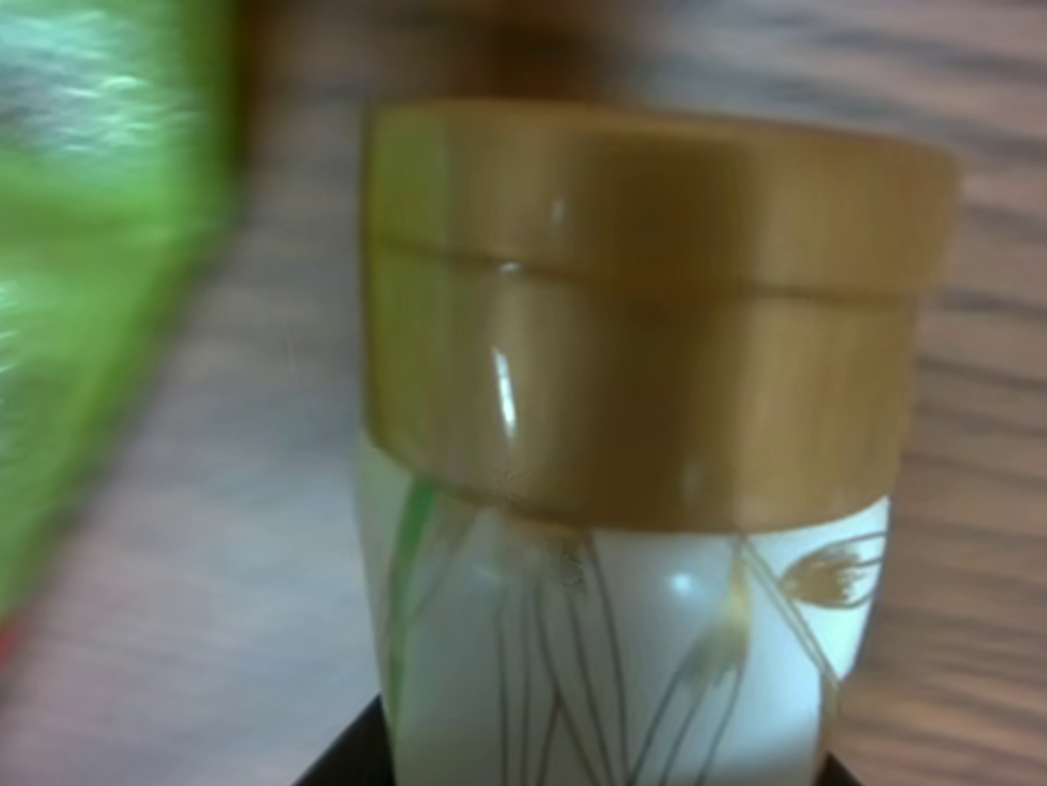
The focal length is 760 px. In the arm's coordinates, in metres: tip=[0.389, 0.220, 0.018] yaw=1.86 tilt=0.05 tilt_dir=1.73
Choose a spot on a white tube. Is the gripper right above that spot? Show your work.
White tube: at (619, 675)
Going straight down, the gripper lands at: (568, 580)
Error right in the image: about 0.003 m
Error up in the image: about 0.023 m (as if seen from straight overhead; perspective puts the point's pixel below the landing spot)
Image right, in the arm's axes = (cos(yaw), sin(yaw)) = (cos(1.86), sin(1.86)) = (-0.285, 0.958)
Image up, in the arm's axes = (-sin(yaw), cos(yaw)) = (-0.958, -0.285)
Move = error right * image right + error up * image up = 0.003 * (-0.285, 0.958) + 0.023 * (-0.958, -0.285) = (-0.023, -0.004) m
New position = tip + move = (0.389, 0.220) + (-0.023, -0.004) = (0.366, 0.216) m
Length of the move = sqrt((-0.023)^2 + (-0.004)^2) = 0.023 m
Lined up (within 0.02 m)? 0.023 >= 0.02, so no
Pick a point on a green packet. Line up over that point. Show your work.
Green packet: at (1, 351)
Going straight down, the gripper lands at: (568, 580)
Error right in the image: about -0.074 m
Error up in the image: about 0.039 m
Image right, in the arm's axes = (cos(yaw), sin(yaw)) = (cos(1.86), sin(1.86)) = (-0.285, 0.958)
Image up, in the arm's axes = (-sin(yaw), cos(yaw)) = (-0.958, -0.285)
Move = error right * image right + error up * image up = -0.074 * (-0.285, 0.958) + 0.039 * (-0.958, -0.285) = (-0.016, -0.082) m
New position = tip + move = (0.389, 0.220) + (-0.016, -0.082) = (0.373, 0.138) m
Length of the move = sqrt((-0.016)^2 + (-0.082)^2) = 0.084 m
Lined up before the move (within 0.02 m)? 0.084 >= 0.02, so no
